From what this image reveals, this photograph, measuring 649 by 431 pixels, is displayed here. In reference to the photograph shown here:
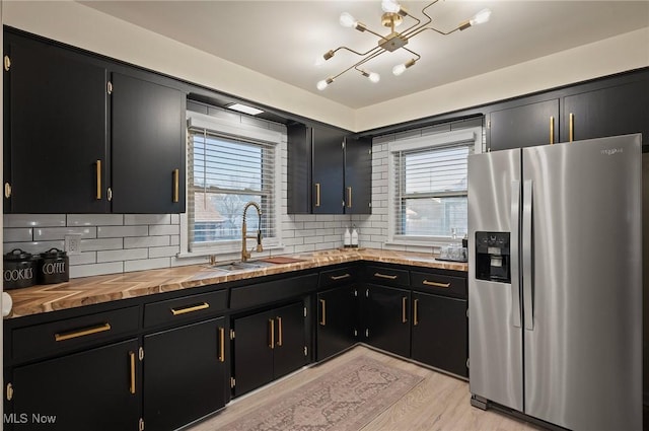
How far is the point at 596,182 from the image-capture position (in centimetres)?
206

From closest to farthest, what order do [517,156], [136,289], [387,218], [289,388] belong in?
[136,289]
[517,156]
[289,388]
[387,218]

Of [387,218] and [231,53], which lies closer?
[231,53]

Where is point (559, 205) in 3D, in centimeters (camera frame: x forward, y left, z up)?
(217, -143, 6)

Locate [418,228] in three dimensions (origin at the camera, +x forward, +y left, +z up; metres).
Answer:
(3.92, -1.03, -0.15)

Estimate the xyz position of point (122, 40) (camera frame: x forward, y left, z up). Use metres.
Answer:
(2.29, 1.30, 1.13)

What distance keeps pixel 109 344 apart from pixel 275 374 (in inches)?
50.9

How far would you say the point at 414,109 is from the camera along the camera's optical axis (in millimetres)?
3660

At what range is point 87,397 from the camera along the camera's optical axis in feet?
5.97

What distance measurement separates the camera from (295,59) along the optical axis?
2.86 metres

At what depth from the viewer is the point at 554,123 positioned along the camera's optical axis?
2.68m

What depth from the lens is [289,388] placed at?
276cm

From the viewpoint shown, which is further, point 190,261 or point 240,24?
point 190,261

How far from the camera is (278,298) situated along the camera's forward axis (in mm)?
2773

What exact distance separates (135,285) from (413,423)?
1951 millimetres

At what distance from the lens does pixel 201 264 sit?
2928 millimetres

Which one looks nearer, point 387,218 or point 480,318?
point 480,318

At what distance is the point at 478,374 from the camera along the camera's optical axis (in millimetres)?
2531

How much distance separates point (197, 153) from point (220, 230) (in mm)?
685

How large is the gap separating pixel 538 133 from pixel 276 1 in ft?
6.98

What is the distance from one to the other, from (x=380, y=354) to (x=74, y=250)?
8.70 ft

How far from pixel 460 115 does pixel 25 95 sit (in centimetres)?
316

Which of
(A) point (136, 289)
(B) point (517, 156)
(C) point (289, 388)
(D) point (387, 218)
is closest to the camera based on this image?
(A) point (136, 289)
